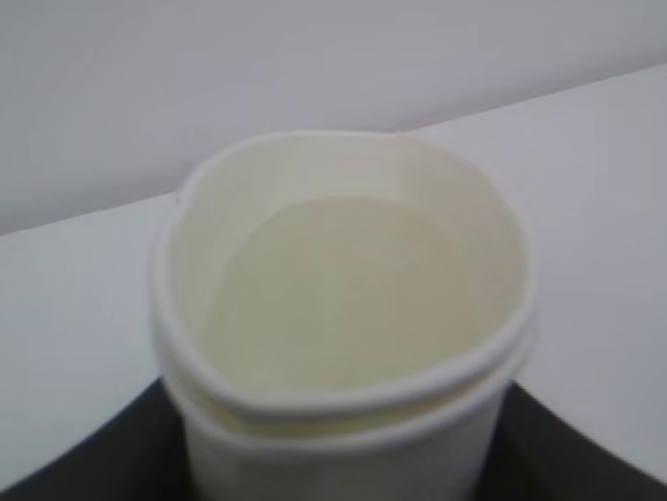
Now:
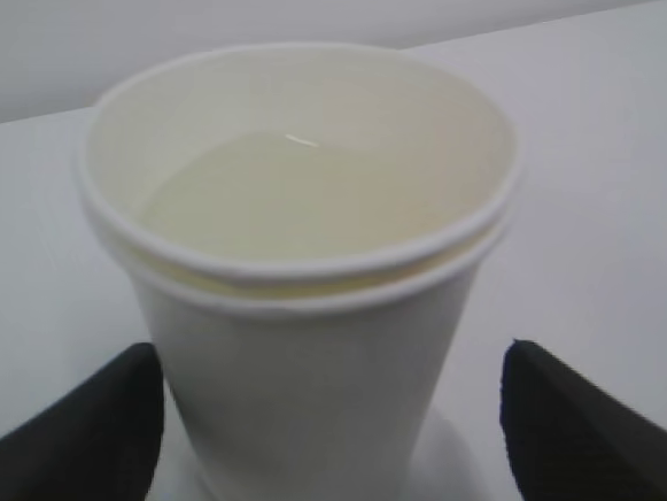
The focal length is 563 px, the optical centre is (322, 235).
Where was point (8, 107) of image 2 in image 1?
[43, 199]
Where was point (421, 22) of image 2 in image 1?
[448, 92]
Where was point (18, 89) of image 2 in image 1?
[54, 181]
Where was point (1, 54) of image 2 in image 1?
[37, 150]
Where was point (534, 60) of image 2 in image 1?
[566, 127]
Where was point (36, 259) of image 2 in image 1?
[74, 374]
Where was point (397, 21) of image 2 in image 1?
[424, 93]
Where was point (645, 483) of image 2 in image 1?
on the gripper
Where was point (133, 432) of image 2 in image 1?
on the gripper
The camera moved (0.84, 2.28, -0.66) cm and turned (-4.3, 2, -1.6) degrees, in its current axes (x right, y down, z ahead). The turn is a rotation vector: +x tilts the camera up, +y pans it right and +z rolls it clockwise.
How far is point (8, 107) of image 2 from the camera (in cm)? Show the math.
Match in image 1: (43, 199)
Lens distortion: small
Without the rotation = (43, 199) rotated by (4.3, -2, 1.6) degrees = (17, 147)
Disparity in y = 147 − 107 = 40 px
Pixels from centre = 147 − 235 = -88 px
Depth = (focal length × move down − pixels from centre × move ahead) ÷ disparity = (563 × 2.28 − (-88) × (-0.66)) ÷ 40 = (1283.64 − 58.08) ÷ 40 = 1225.56 ÷ 40 = 30.6 cm
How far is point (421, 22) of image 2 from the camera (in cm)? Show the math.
Match in image 1: (448, 92)
Lens distortion: small
Without the rotation = (448, 92) rotated by (4.3, -2, 1.6) degrees = (435, 51)
Disparity in y = 51 − 22 = 29 px
Pixels from centre = 51 − 235 = -184 px
Depth = (focal length × move down − pixels from centre × move ahead) ÷ disparity = (563 × 2.28 − (-184) × (-0.66)) ÷ 29 = (1283.64 − 121.44) ÷ 29 = 1162.2 ÷ 29 = 40.1 cm
